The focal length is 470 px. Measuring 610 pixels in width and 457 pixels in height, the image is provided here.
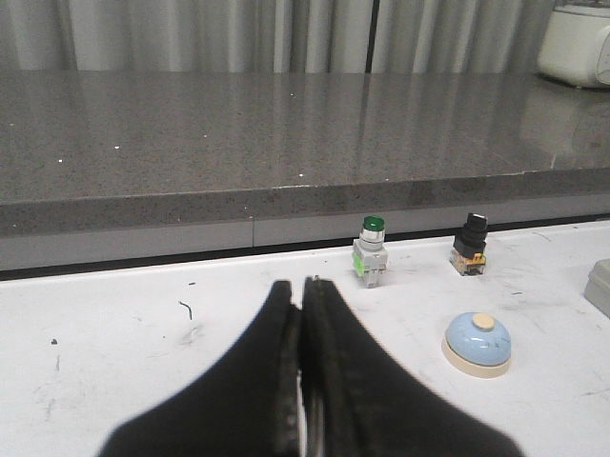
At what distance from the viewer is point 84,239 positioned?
1.745 ft

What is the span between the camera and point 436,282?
1.843 feet

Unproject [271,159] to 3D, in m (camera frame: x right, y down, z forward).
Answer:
(-0.047, -0.065, 0.632)

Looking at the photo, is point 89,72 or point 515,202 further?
point 89,72

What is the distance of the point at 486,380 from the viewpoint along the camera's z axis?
0.432 metres

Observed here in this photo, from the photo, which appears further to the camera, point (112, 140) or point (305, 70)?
point (305, 70)

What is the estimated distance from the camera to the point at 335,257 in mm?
599

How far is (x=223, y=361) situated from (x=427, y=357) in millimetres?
412

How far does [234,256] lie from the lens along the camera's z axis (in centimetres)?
59.9

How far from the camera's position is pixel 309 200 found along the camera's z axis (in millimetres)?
572

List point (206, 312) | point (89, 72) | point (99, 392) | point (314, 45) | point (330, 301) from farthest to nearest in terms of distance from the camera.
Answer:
point (314, 45) > point (89, 72) > point (206, 312) > point (99, 392) > point (330, 301)

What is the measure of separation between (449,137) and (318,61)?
0.515 m

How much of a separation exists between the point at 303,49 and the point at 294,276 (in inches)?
30.01

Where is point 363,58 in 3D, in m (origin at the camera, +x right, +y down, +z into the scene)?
(0.145, -0.375, 1.180)

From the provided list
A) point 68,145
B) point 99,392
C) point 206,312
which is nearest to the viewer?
point 99,392

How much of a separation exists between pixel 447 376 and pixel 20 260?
1.535 feet

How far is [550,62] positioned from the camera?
1177 millimetres

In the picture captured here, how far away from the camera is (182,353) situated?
1.450ft

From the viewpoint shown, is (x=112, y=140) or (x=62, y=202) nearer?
(x=62, y=202)

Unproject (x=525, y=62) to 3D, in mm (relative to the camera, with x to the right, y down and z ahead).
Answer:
(611, -403, 1309)

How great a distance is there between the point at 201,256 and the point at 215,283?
60mm

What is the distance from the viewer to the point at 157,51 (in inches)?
42.19

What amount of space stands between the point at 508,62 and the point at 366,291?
3.358 ft
